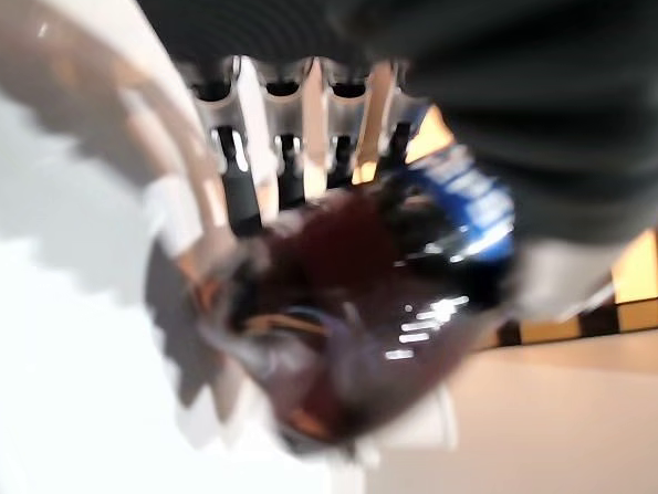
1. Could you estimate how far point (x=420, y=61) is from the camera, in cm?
Depth: 5.7 cm.
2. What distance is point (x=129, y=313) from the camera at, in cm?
Roughly 13.2 cm.
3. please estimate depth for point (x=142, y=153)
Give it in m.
Around 0.145 m.
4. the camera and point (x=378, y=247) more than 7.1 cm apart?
Yes.
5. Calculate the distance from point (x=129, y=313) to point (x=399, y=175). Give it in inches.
It comes to 4.4 in.
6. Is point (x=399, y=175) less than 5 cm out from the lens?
No.
